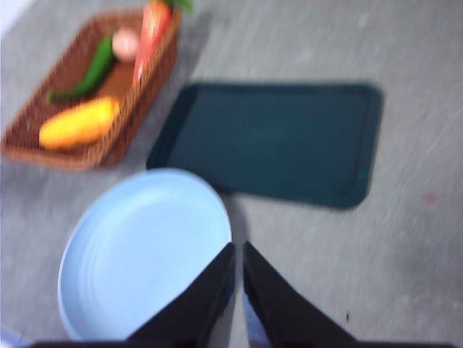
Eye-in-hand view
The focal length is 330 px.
The brown wicker basket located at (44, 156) vs the blue plate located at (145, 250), closer to tool tip?
the blue plate

Left of the end effector or right of it, where's the yellow-orange corn?
left

How much more must the gripper move forward for its fingers to be level with the flat black tray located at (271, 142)? No need to be exact. Write numbers in words.
twenty-six centimetres

Does the direction the gripper faces take it within 3.4 centimetres of the flat black tray?
no

